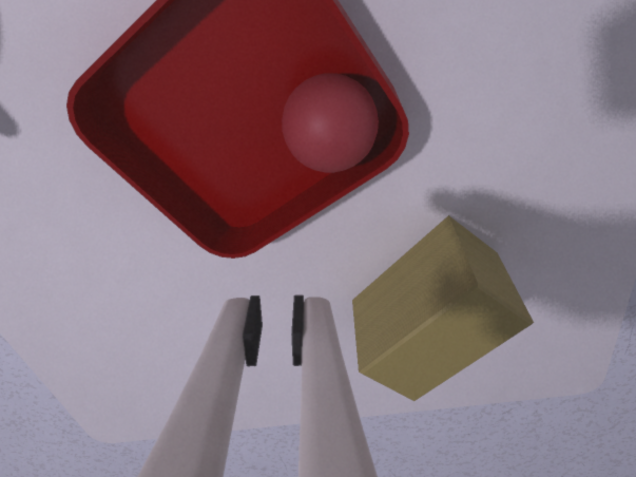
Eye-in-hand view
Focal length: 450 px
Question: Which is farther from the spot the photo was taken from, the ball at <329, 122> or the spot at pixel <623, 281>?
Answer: the spot at pixel <623, 281>

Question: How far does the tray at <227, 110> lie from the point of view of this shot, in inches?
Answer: approximately 8.7 in

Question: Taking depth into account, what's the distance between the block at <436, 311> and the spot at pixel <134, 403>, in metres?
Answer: approximately 0.269 m

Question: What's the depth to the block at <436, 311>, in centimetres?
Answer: approximately 22.4 cm

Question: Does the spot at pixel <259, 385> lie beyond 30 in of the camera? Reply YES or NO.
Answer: NO

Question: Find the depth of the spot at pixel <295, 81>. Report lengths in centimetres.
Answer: approximately 21.3 cm

